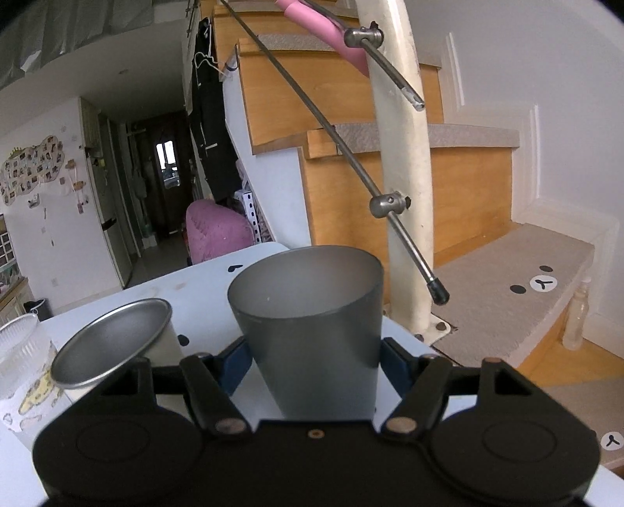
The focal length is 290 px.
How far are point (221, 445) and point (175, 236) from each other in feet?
14.058

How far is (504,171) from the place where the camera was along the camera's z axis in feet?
1.845

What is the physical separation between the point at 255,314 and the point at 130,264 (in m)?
3.372

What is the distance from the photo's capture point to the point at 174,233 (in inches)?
152.05

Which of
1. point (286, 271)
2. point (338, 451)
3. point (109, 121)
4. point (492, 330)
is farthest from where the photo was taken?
point (109, 121)

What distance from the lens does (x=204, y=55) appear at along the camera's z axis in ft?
2.013

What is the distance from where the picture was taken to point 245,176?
0.736 meters

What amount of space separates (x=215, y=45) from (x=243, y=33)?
8.6cm

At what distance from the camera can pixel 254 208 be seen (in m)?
0.755

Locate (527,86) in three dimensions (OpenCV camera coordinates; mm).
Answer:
(503, -444, 455)

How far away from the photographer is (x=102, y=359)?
4.53 inches

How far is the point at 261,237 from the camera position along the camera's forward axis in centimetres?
76.1

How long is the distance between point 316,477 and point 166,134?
4.625 metres

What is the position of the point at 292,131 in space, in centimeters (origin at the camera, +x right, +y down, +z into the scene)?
(-5.3, -28.3, 54.1)

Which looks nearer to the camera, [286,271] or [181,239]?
[286,271]

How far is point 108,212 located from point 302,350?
3092 mm

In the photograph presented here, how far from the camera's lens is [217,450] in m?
0.046

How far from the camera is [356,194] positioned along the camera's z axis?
1.277ft

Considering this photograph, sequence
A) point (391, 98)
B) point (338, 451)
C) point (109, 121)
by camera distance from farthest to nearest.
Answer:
point (109, 121) > point (391, 98) > point (338, 451)

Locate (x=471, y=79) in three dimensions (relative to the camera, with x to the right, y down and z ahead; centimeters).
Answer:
(41.6, -52.0, 58.1)

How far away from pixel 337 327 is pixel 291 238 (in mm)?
399

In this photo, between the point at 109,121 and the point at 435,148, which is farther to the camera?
the point at 109,121

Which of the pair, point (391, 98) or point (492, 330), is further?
point (492, 330)
